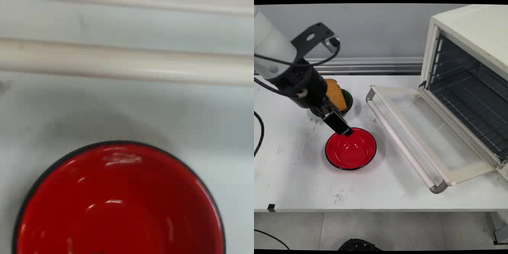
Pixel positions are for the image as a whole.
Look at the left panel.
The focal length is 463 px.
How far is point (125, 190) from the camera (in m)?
0.388
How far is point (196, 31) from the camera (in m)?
0.428
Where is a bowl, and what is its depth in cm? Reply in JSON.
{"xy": [121, 229], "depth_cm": 39.2}
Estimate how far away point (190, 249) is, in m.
0.376
